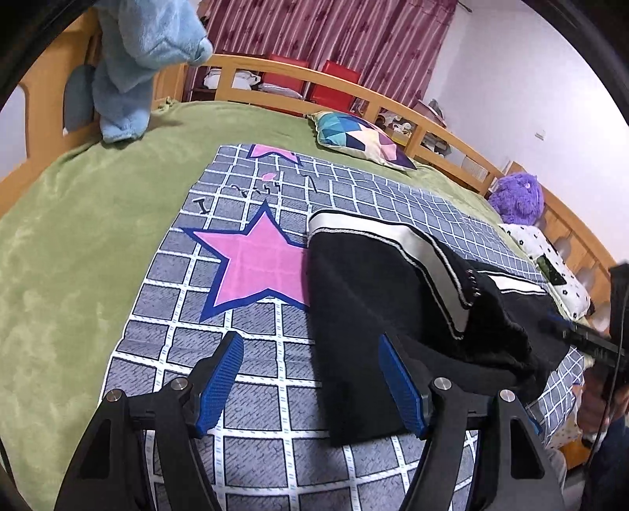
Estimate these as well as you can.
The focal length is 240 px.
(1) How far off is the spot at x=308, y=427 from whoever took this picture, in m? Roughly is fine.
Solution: 0.14 meters.
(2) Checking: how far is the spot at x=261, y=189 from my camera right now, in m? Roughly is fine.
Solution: 0.34 meters.
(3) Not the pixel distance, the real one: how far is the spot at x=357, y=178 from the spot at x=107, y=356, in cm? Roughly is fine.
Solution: 55 centimeters.
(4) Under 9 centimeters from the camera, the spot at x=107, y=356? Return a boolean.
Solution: False
